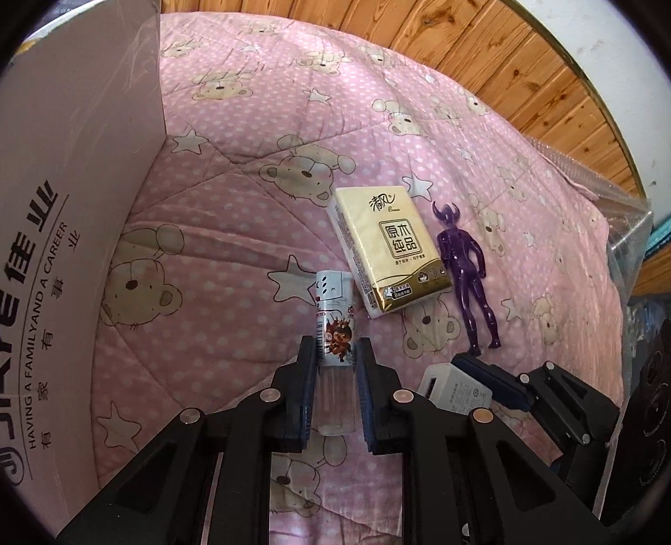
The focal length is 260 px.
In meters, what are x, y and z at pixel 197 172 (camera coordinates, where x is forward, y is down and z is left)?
(0.144, -0.064, 0.088)

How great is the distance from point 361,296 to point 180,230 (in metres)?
0.11

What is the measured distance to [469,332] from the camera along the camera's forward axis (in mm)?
166

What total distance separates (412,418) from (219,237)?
12.7cm

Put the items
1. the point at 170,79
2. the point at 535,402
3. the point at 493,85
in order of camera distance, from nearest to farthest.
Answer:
the point at 535,402, the point at 170,79, the point at 493,85

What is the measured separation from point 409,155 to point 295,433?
0.711 ft

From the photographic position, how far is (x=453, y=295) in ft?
0.57

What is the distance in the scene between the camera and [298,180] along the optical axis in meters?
0.17

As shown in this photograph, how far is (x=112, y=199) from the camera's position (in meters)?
0.10

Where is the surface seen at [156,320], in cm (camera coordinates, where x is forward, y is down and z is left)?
(11.0, 2.4, 9.0)

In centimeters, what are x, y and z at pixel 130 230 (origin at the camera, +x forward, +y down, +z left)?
(11.8, -2.5, 11.9)

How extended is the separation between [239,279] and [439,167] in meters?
0.18

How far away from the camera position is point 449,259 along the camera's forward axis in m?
0.18

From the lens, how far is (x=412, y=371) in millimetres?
146

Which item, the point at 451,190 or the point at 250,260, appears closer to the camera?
the point at 250,260

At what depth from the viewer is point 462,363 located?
139 mm

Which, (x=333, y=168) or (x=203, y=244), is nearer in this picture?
(x=203, y=244)

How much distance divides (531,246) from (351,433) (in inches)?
10.81

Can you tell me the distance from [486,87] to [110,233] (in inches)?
22.24

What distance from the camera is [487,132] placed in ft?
1.05

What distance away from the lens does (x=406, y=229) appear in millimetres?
148

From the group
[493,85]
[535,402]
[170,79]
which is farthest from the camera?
[493,85]
